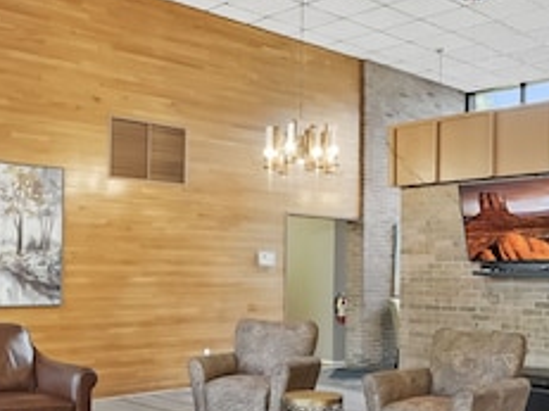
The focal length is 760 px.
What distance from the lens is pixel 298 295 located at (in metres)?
11.6

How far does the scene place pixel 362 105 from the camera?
11038mm

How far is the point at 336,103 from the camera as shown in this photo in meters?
10.7

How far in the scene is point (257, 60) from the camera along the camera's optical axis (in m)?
9.71

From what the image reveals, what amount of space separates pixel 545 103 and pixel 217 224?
12.9 feet

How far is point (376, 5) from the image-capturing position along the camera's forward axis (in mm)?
8733

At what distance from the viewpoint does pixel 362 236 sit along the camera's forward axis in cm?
1093

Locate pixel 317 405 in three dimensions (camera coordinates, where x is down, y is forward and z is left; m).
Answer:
(1.35, 5.01, -0.29)

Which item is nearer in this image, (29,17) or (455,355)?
(455,355)

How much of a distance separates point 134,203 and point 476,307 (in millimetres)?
3748

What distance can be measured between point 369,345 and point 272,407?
17.5 ft

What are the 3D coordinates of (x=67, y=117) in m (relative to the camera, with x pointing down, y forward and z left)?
(-0.84, 7.87, 2.05)

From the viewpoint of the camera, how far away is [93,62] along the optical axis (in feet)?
26.7

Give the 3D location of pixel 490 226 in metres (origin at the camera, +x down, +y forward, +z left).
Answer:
(0.22, 7.27, -2.08)

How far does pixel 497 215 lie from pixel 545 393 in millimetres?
1813

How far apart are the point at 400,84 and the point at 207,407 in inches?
275

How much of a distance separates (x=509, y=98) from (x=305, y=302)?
454cm

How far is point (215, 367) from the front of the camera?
613cm

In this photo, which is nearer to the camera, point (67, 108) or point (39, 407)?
point (39, 407)

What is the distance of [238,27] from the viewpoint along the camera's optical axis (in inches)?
374

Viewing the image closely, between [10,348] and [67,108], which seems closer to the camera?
[10,348]
